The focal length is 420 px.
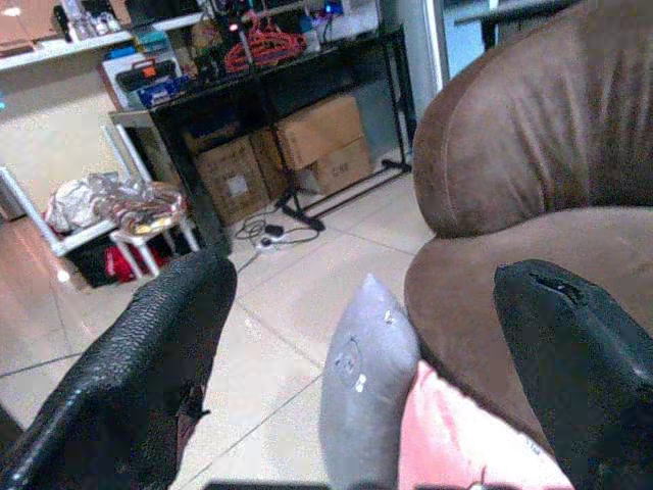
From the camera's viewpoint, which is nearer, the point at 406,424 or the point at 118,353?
the point at 118,353

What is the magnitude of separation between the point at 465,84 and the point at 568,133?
0.205 meters

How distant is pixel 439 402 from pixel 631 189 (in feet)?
1.749

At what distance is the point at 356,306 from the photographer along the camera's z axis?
2.432 ft

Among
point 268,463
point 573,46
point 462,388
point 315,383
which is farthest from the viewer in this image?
point 315,383

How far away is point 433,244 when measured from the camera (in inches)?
32.17

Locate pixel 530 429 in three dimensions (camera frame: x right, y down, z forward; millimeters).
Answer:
(228, 210, 472)

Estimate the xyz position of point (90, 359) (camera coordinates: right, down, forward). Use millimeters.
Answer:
(-36, 17, 61)

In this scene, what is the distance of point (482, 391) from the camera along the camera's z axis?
0.528m

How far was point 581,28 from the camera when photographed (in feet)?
2.411

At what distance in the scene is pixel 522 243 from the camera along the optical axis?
0.707 meters

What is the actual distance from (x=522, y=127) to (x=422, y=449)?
1.874 feet

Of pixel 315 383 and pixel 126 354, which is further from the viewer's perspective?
pixel 315 383

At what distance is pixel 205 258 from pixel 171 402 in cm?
3.3

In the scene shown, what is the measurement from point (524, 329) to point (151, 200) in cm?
175.1

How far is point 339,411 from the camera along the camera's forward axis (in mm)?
678

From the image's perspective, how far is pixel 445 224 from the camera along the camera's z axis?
79.0 cm

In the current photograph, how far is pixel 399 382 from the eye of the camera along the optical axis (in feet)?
1.946

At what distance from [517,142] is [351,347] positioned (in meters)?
0.473

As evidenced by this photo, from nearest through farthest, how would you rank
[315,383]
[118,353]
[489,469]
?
[118,353] < [489,469] < [315,383]

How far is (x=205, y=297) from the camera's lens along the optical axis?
8.1cm

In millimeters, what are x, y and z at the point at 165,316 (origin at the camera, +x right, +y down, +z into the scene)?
(-27, 12, 69)
